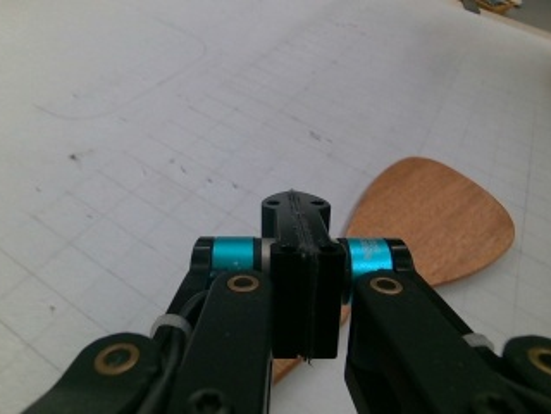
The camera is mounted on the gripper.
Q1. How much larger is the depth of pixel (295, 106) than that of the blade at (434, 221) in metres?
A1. 0.060m

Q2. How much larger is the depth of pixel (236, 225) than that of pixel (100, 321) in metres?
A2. 0.044m

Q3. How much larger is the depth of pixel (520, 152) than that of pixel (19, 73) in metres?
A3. 0.048m

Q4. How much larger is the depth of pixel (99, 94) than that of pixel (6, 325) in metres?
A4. 0.101m

